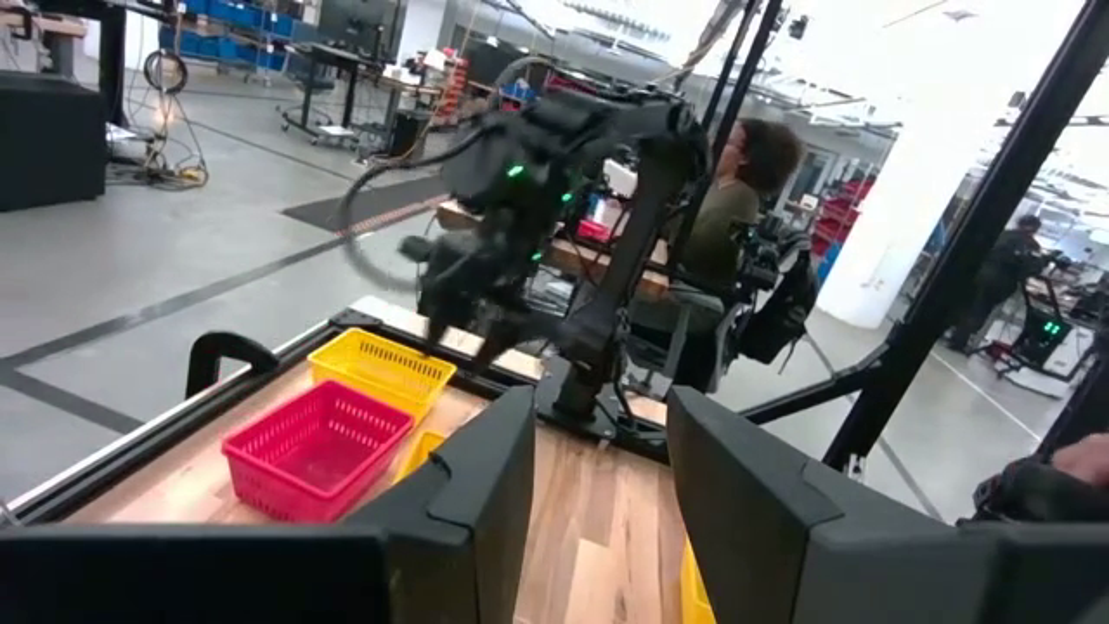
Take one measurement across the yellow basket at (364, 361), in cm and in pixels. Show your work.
Real size ≈ 15.5 cm
Opposite edges: (324, 347), (437, 395)
Apparent size = √((437 − 324)² + (395 − 347)²) = 123 px
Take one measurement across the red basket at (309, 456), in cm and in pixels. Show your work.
Real size ≈ 16.4 cm
Opposite edges: (244, 501), (393, 408)
Apparent size = √((393 − 244)² + (501 − 408)²) = 176 px
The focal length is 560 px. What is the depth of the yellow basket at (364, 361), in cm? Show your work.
Depth = focal length × real size / apparent size = 560 × 15.5 / 123 = 70.6 cm
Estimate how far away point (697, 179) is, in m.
0.52
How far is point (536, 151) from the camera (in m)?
0.46
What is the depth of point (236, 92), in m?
5.84
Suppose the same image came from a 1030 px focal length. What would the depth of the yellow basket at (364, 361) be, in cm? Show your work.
Depth = focal length × real size / apparent size = 1030 × 15.5 / 123 = 129.8 cm
